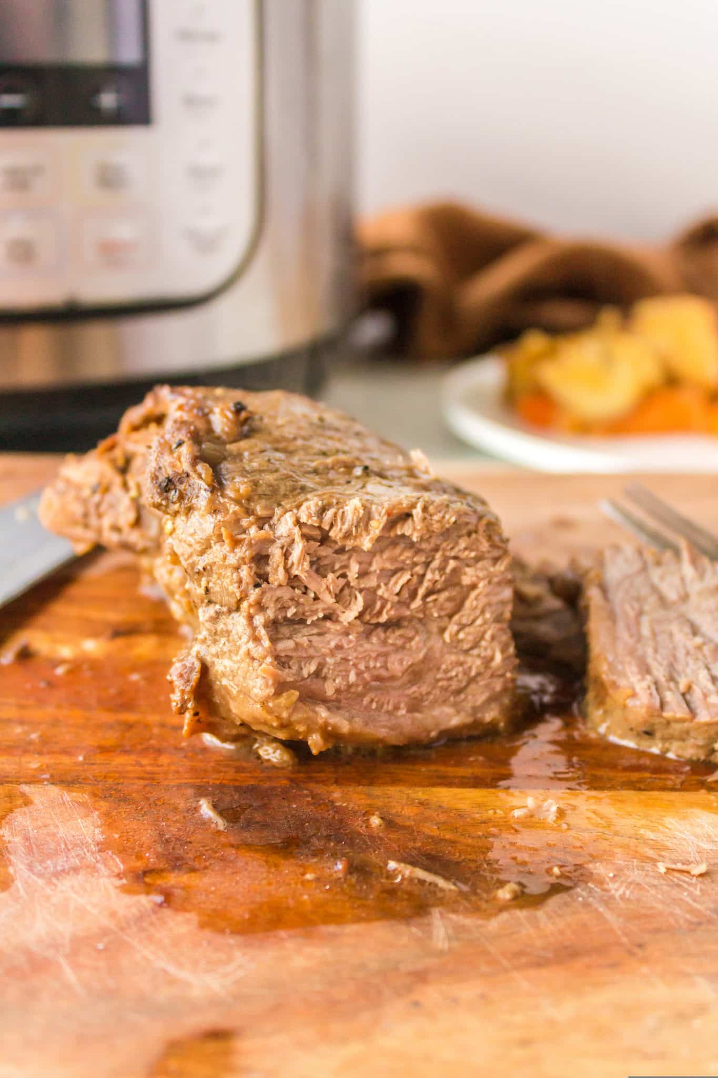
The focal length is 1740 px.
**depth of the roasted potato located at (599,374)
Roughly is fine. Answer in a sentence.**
The roasted potato located at (599,374) sits 68 cm from the camera.

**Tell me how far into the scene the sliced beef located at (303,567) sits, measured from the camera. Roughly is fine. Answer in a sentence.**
From the lens, the sliced beef located at (303,567) is about 43 cm away.

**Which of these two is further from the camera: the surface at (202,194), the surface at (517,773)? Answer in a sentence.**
Ranking the surface at (202,194) and the surface at (517,773) by depth, the farther comes out as the surface at (202,194).

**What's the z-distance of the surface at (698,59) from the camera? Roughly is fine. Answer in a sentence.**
Measured from the camera, the surface at (698,59) is 85 cm away.

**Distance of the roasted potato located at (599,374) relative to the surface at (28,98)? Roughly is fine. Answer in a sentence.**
The real-world distance between the surface at (28,98) and the roasted potato located at (599,374) is approximately 25 cm.

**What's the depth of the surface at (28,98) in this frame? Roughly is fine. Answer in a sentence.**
Measured from the camera, the surface at (28,98) is 56 cm away.

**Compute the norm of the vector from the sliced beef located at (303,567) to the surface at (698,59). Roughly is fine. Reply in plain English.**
Straight-line distance, the sliced beef located at (303,567) to the surface at (698,59): 52 cm.

